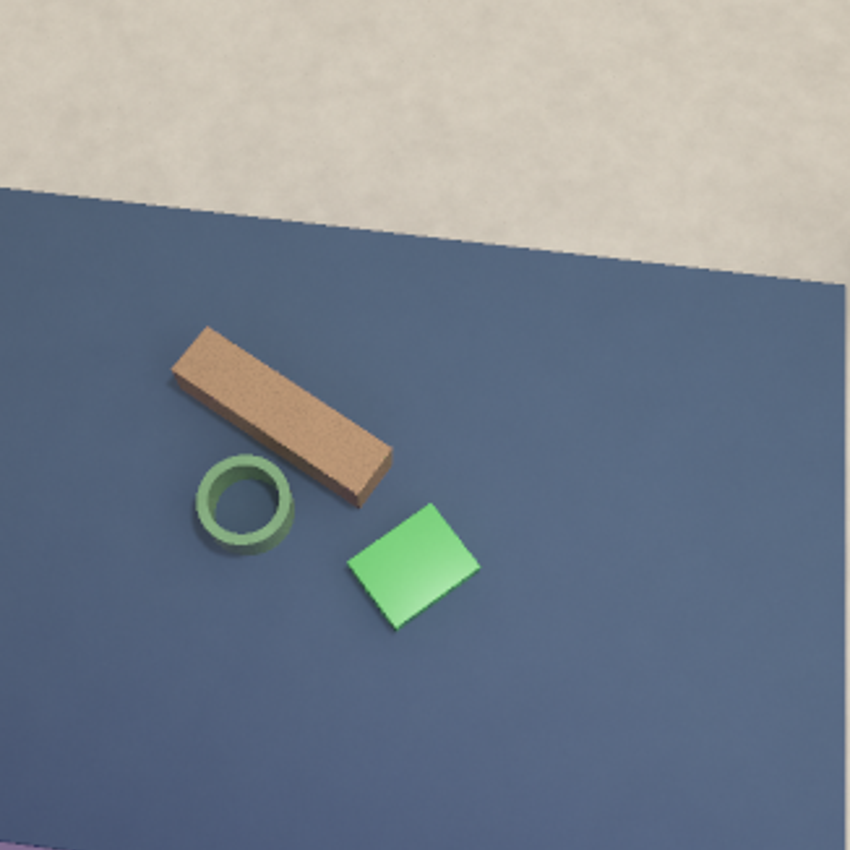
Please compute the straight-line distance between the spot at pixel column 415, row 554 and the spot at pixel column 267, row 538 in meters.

0.157

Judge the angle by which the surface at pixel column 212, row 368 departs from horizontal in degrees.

0

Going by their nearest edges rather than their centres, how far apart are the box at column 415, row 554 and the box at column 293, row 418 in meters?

0.045

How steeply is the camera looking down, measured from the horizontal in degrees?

69

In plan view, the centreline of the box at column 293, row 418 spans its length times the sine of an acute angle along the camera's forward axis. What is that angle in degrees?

34

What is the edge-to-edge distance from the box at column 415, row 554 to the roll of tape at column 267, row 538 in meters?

0.076

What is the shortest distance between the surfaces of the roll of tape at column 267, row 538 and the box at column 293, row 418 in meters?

0.022

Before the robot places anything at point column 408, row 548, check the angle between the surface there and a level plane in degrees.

0

